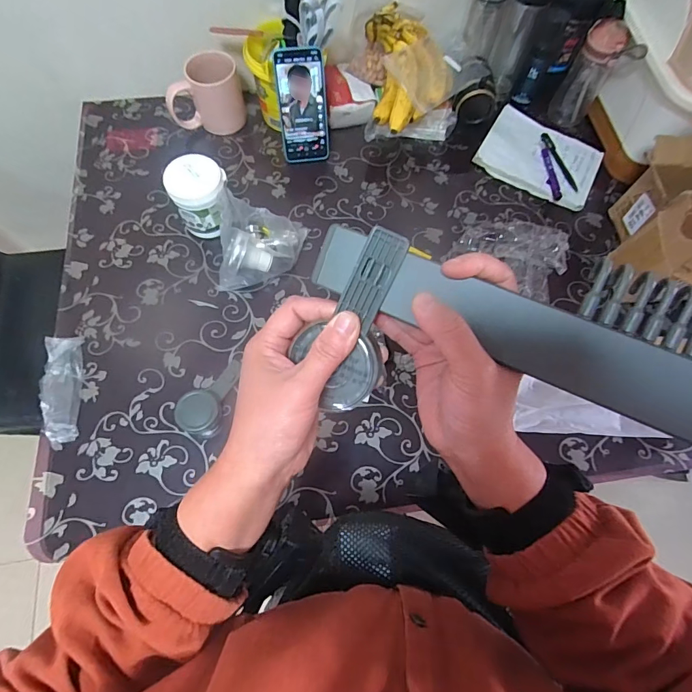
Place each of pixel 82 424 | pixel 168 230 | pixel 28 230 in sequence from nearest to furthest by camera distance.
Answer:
pixel 82 424 < pixel 168 230 < pixel 28 230

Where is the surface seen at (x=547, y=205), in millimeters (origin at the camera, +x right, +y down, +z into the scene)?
(369, -257, 752)

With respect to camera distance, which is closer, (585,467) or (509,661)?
(509,661)

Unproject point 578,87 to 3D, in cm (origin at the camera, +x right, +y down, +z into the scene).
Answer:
(42.1, -46.8, 74.4)

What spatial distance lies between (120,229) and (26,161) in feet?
1.866

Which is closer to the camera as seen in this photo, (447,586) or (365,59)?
(447,586)

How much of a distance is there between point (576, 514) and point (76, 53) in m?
1.280

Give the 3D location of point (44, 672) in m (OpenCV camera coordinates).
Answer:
(-0.163, 0.177, 0.223)

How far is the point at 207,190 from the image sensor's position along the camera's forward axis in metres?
0.607

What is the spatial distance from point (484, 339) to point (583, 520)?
0.121m

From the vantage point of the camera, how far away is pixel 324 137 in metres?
0.725

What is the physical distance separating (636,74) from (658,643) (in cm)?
82.2

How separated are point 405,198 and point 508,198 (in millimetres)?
186

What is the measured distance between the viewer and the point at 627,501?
154.0 centimetres

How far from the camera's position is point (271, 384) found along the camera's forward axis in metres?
0.242

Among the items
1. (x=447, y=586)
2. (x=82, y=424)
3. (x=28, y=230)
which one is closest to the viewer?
(x=447, y=586)

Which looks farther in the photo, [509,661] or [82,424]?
[82,424]

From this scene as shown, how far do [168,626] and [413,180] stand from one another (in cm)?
72.7

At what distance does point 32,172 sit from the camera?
1019 mm

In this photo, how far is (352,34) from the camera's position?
0.738 meters

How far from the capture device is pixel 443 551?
365 mm

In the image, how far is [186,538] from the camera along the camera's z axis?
9.53 inches

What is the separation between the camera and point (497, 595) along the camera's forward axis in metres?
0.265
